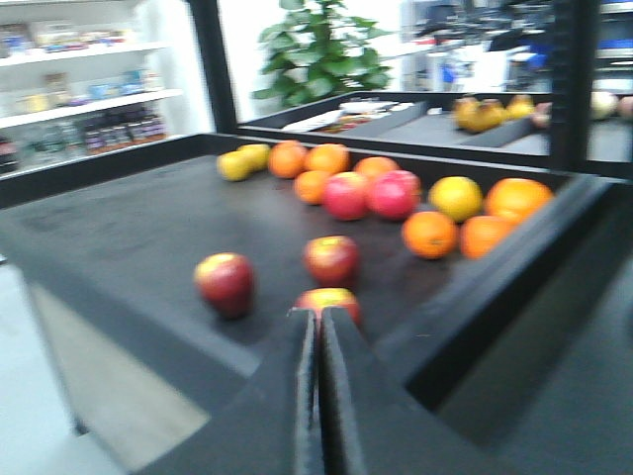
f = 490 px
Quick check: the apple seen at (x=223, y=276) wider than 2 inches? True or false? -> True.
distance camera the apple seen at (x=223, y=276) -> 24.7 inches.
